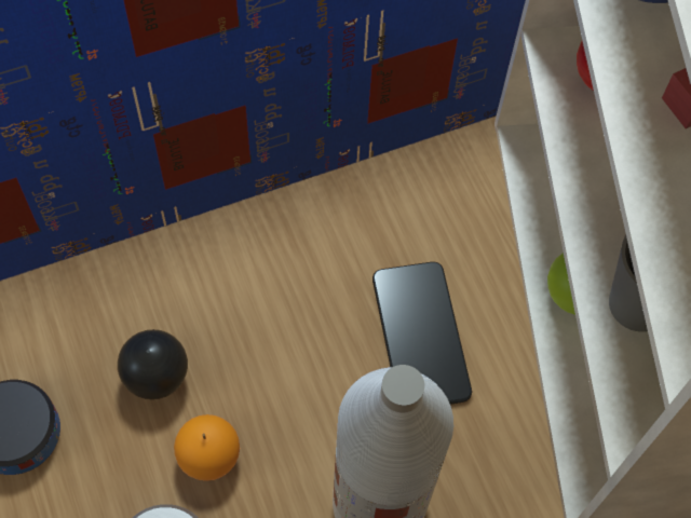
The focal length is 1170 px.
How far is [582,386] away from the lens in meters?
1.139

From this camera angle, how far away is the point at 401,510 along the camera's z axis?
0.953 m

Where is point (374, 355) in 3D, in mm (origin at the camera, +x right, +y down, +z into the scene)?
(28, 96, 1158)

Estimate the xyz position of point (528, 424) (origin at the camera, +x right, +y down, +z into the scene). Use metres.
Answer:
(0.177, 0.161, 1.130)

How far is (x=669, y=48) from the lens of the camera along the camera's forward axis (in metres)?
0.907

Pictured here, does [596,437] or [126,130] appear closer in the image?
[596,437]

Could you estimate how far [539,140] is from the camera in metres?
1.266

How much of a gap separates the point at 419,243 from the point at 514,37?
1.623 feet

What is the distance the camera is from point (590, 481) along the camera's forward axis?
109.6 cm

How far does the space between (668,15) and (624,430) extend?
333mm

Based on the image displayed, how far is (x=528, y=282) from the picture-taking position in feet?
3.900

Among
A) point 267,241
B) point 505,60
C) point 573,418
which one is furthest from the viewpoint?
point 505,60

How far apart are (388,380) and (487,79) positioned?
92.6 centimetres

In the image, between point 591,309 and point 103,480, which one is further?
point 103,480

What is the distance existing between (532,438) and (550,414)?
0.028 metres

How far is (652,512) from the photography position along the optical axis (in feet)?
3.286

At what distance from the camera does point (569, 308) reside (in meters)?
1.140
